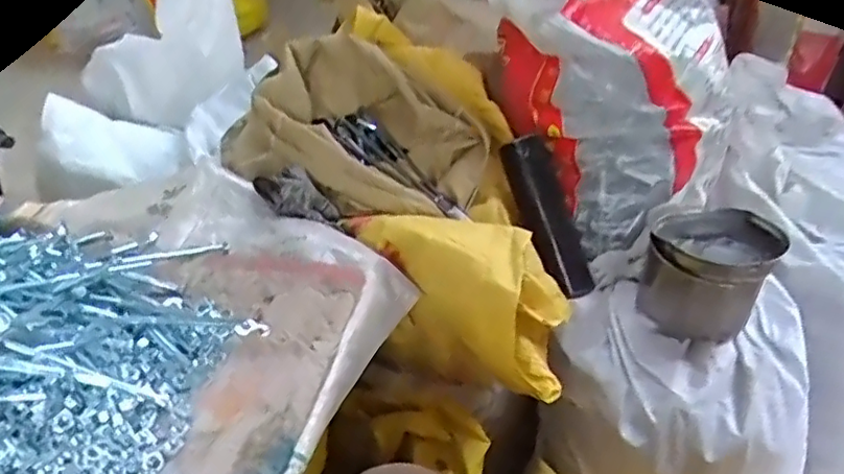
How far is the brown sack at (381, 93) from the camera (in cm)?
81.1
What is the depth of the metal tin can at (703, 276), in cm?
81.9
